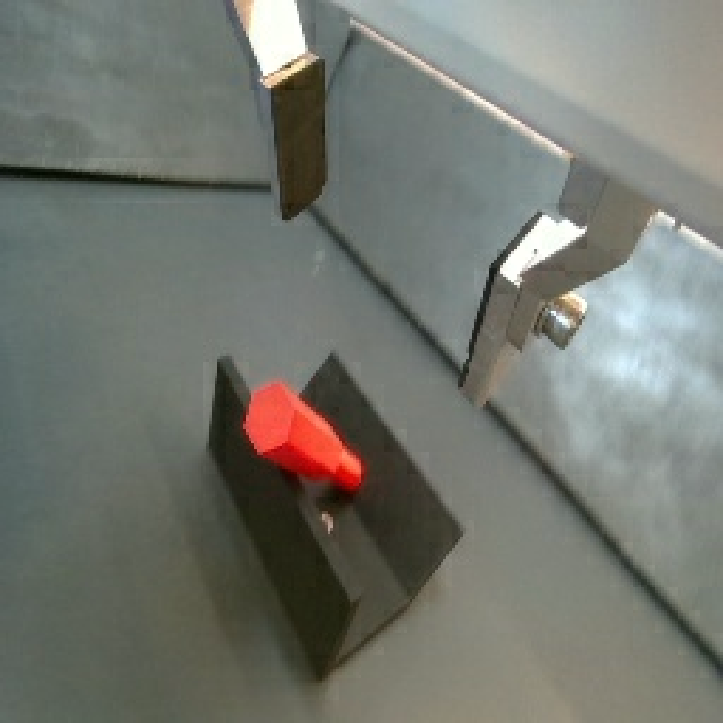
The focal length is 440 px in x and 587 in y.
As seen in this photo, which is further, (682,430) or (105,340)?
(682,430)

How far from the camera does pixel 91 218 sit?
0.370 metres

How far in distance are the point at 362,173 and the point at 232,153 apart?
149 mm

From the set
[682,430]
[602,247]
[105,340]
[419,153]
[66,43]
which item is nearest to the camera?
[602,247]

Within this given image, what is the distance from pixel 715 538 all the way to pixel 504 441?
144 millimetres

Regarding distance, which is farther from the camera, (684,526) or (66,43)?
(66,43)

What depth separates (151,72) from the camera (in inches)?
17.24

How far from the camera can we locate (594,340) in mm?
366

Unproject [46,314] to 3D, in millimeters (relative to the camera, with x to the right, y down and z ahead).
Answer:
(-198, -24, 283)

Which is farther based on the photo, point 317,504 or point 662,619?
point 662,619

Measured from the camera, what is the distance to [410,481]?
246mm

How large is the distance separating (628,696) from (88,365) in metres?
0.344

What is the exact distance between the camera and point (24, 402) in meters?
0.237

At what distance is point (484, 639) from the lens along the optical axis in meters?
0.237

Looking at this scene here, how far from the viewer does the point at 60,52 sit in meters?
0.389

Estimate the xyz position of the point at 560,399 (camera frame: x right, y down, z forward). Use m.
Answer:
(0.170, 0.021, 0.360)

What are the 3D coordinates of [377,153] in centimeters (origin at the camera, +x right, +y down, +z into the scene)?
(2.8, -18.6, 52.0)

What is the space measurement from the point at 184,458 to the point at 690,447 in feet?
1.139

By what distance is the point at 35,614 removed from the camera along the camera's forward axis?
0.177 meters

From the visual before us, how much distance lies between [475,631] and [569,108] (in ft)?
0.733

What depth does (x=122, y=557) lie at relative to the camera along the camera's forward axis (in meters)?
0.202

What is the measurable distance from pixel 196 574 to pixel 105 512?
0.050 metres

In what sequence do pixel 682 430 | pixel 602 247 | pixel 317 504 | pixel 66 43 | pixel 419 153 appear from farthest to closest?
pixel 419 153
pixel 66 43
pixel 682 430
pixel 317 504
pixel 602 247
